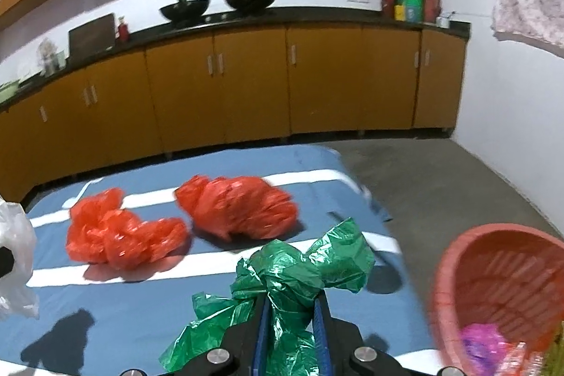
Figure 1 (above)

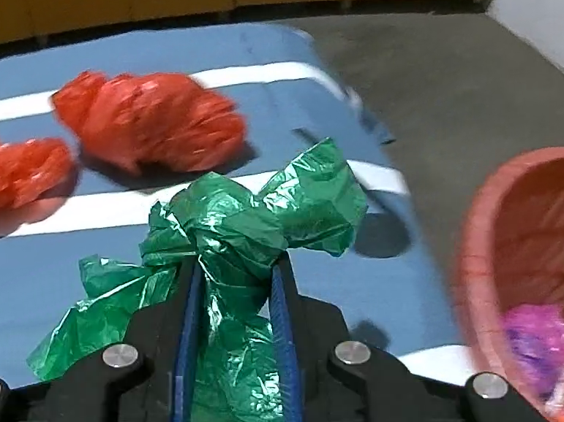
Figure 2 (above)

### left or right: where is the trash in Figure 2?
right

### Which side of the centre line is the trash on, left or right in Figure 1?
right

